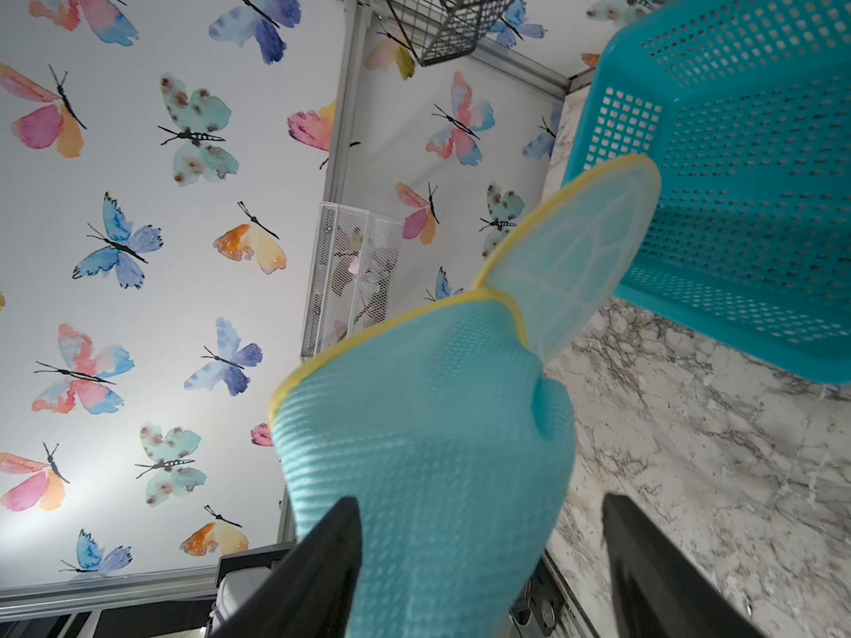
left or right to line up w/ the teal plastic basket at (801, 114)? right
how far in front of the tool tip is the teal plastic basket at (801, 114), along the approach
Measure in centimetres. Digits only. 30
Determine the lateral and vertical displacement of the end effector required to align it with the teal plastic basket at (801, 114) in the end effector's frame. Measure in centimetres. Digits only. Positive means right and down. 29, -10
